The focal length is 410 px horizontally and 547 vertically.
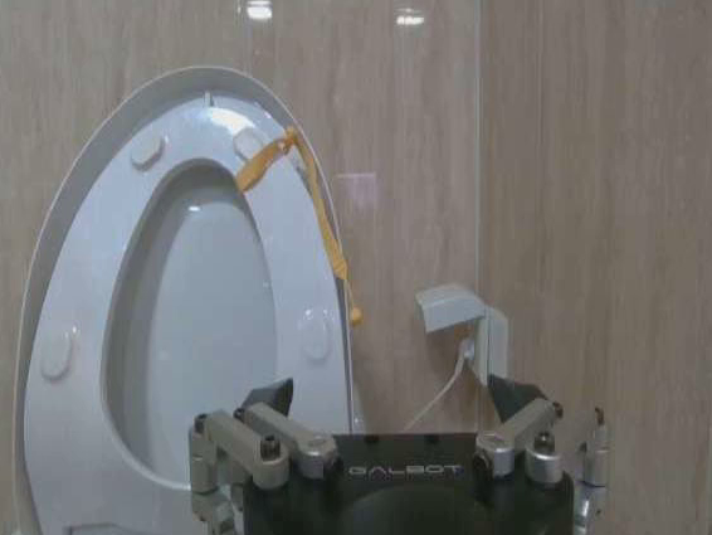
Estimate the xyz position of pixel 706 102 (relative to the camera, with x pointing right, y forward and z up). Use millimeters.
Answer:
(298, 322, 105)

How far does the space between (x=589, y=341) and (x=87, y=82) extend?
2.992 ft

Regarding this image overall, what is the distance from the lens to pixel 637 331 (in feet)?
1.321

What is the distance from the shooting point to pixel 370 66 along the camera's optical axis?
0.820m

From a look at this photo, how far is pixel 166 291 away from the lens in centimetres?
55.6

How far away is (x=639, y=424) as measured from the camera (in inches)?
15.70

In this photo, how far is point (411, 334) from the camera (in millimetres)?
843

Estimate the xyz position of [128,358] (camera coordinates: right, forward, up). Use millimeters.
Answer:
(-287, 523, -85)

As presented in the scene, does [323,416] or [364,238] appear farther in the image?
[364,238]

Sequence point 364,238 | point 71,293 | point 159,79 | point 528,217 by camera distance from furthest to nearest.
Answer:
point 364,238, point 528,217, point 159,79, point 71,293

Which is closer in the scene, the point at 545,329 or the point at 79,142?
the point at 545,329

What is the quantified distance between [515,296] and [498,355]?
0.270 feet

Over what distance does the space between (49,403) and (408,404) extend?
1.962ft

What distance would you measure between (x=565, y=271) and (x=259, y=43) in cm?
64.2

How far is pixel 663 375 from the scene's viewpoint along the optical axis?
1.211 feet

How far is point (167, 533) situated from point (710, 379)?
0.577 metres

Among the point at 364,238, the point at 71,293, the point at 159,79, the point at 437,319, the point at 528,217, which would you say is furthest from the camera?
the point at 364,238

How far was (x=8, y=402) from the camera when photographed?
766mm

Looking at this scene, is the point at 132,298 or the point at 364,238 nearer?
the point at 132,298

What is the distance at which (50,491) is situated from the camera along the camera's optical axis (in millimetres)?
483

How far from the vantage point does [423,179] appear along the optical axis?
2.749 ft

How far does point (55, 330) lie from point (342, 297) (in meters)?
0.339

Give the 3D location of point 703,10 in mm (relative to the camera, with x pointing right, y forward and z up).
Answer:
(298, 324, 164)
